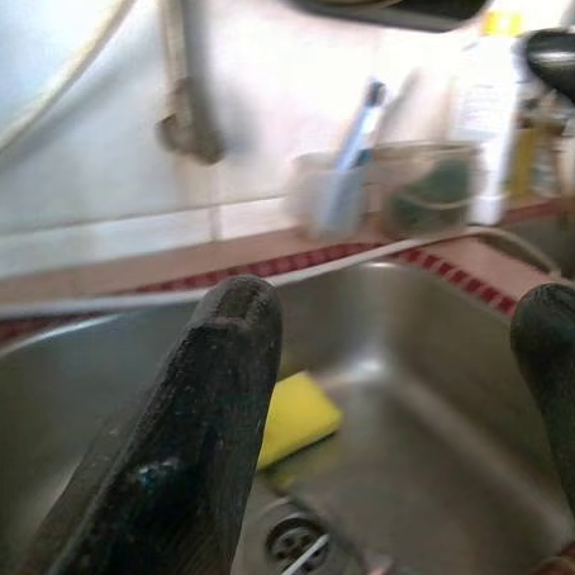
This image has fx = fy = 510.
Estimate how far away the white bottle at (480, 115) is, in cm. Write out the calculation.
Physical span ≈ 6.7 cm
Edges: (453, 111), (515, 120)
Span in pixels = √((515 - 453)² + (120 - 111)²) = 63 px
Depth = focal length · physical span / span in pixels = 510 · 6.7 / 63 = 54.2 cm
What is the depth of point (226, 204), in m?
0.502
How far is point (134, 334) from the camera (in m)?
0.401
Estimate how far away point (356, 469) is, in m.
0.464
